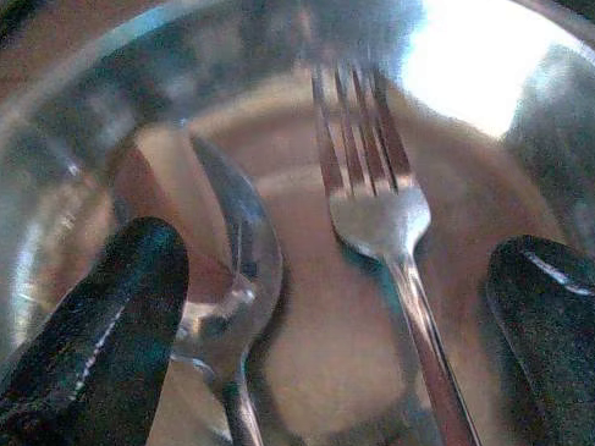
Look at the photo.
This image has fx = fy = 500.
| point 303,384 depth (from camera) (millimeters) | 116 |
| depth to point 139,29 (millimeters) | 144 |
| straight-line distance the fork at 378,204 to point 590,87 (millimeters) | 60 |
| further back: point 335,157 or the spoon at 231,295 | point 335,157 |
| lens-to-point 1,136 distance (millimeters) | 133 |
